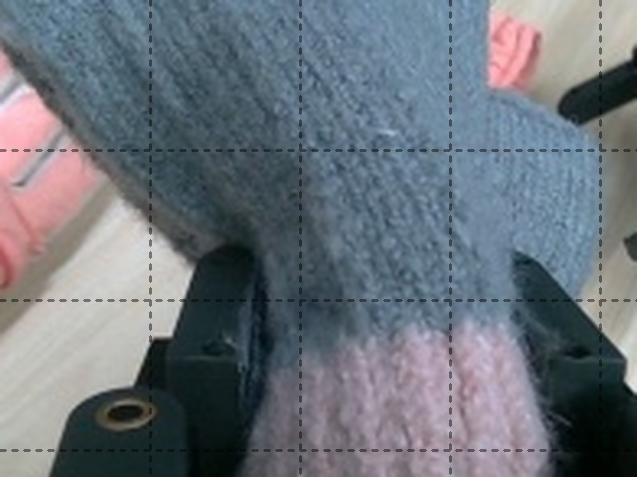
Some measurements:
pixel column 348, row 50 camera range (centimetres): 9.3
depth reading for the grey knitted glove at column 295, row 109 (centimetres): 8.9
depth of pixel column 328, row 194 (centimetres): 8.5
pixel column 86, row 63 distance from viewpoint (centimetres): 9.7
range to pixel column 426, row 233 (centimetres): 8.3
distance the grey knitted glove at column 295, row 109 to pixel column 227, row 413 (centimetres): 3.8
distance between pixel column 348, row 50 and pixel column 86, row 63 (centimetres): 3.6
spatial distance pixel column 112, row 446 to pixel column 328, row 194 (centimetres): 3.8
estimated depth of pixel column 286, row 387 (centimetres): 8.0
